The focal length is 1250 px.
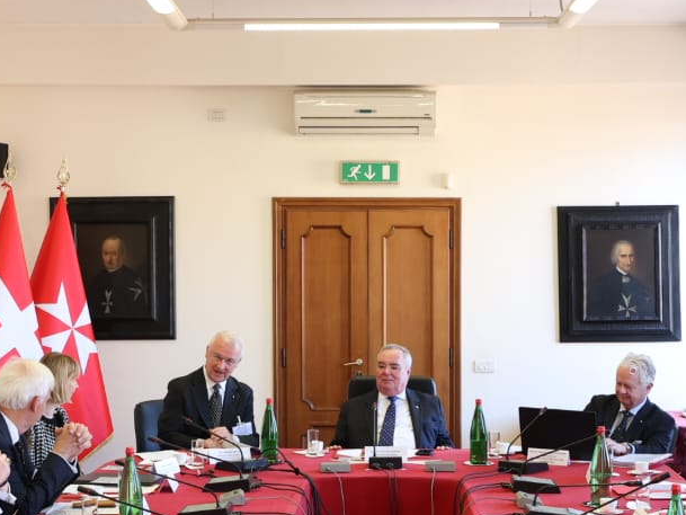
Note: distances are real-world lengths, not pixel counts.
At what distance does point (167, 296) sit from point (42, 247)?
94 cm

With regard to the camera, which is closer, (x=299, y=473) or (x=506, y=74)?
(x=299, y=473)

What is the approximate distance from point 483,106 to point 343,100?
1.02 metres

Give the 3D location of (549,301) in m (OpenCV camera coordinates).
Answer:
(1.50, 0.32, 9.01)

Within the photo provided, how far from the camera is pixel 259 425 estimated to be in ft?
29.3

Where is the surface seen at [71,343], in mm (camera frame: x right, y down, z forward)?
(-1836, 586, 8524)

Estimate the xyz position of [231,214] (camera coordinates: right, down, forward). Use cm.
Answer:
(-80, -30, 906)

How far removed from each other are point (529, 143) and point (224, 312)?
99.2 inches

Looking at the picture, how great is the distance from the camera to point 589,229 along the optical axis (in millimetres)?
8967

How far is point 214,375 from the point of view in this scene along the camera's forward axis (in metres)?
6.72

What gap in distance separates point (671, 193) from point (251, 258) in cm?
307

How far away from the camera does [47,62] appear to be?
8.95 meters

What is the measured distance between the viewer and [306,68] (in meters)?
8.83

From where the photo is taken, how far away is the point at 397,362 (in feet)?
21.0

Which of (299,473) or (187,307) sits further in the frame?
(187,307)

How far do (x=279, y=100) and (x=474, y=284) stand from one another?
1925 mm

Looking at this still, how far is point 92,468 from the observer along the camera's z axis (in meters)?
8.97

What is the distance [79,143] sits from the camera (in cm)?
908

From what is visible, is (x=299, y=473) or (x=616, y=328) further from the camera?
(x=616, y=328)

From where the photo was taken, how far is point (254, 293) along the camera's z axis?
9.04 meters

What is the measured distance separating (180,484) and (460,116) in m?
4.63
